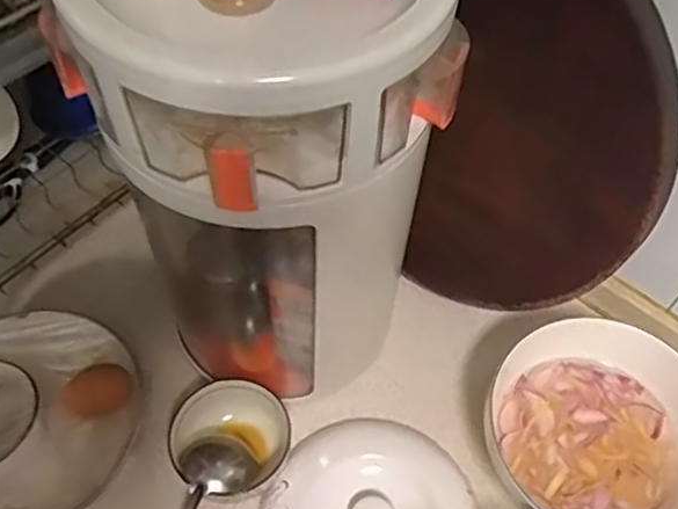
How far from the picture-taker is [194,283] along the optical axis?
65.8cm

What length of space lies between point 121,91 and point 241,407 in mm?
353

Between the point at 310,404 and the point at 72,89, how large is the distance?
37.0 centimetres

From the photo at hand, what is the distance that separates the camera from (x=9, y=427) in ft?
1.827

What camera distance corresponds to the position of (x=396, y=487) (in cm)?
61.1

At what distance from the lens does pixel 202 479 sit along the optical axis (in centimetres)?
57.6

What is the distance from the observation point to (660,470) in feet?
2.034

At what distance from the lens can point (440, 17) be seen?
385 millimetres

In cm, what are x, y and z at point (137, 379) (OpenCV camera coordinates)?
(-17.1, 10.7, 59.5)

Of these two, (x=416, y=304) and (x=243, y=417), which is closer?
(x=243, y=417)

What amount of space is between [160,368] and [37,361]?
0.124 meters

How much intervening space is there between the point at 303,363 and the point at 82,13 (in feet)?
1.197

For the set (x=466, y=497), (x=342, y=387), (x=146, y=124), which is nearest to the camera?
(x=146, y=124)

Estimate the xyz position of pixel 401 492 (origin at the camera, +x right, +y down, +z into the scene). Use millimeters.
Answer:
(56, 211, 609)

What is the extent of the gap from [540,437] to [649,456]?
0.101 metres

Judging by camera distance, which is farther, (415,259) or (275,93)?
(415,259)

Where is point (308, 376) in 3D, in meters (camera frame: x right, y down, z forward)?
(-0.028, 0.115, 0.655)

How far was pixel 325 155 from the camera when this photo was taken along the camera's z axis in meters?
0.409

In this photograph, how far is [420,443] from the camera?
2.178 feet

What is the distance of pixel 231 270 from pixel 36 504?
23.8cm

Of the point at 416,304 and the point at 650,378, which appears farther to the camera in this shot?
the point at 416,304

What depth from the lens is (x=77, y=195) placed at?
74.5 centimetres

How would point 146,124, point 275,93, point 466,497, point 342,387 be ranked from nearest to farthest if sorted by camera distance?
point 275,93 < point 146,124 < point 466,497 < point 342,387
